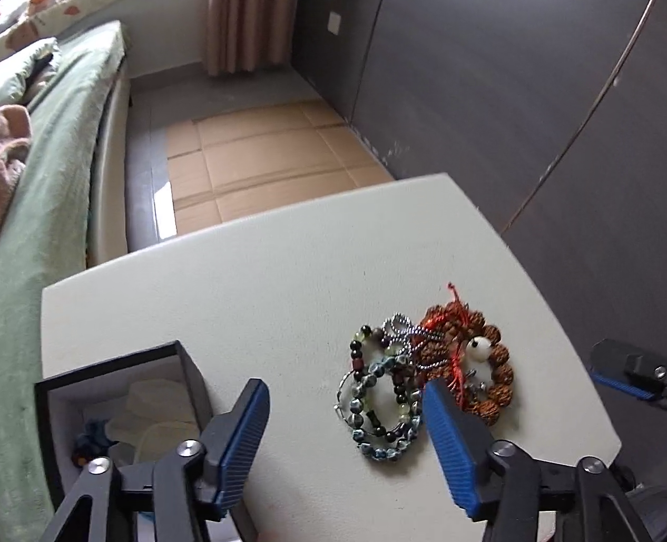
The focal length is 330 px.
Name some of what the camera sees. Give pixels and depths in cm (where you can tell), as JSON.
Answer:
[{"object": "brown seed-bead bracelet", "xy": [497, 371]}, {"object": "white table", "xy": [263, 277], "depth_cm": 24.3}, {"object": "open black box", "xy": [120, 371], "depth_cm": 14.3}, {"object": "silver chain", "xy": [402, 329]}, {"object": "bed", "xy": [51, 187]}]

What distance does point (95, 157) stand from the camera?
21.71 inches

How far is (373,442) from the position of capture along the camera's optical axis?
18.5 centimetres

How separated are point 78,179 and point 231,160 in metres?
0.649

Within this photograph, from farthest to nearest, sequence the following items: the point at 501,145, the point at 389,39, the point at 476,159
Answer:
the point at 389,39 → the point at 476,159 → the point at 501,145

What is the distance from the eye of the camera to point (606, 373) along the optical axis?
104 mm

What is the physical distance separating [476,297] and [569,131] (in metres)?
0.466

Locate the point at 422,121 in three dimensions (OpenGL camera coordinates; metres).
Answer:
(0.242, 0.420, -0.814)

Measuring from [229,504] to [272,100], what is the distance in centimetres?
142.3

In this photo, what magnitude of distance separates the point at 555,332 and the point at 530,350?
0.042 metres

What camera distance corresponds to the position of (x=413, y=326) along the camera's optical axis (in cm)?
23.4

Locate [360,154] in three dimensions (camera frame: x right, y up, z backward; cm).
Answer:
(8.9, 40.5, -106.9)

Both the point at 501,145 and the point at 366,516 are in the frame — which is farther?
the point at 501,145

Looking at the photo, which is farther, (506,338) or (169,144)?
(169,144)

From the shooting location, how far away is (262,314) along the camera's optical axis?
22.7 centimetres

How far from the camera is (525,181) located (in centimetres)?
58.4

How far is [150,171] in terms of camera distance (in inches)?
35.80

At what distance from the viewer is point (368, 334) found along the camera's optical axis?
0.225 meters
